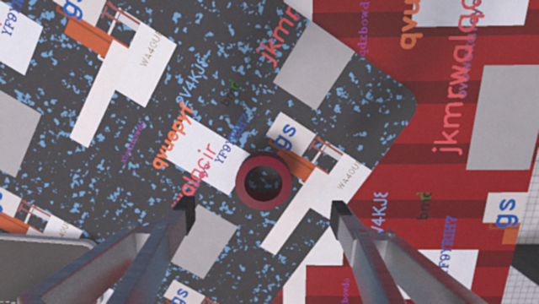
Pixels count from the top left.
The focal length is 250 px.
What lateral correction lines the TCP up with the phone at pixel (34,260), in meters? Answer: 0.221 meters to the left
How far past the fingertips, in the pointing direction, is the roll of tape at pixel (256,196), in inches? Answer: 1.8 inches
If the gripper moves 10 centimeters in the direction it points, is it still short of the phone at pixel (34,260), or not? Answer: No
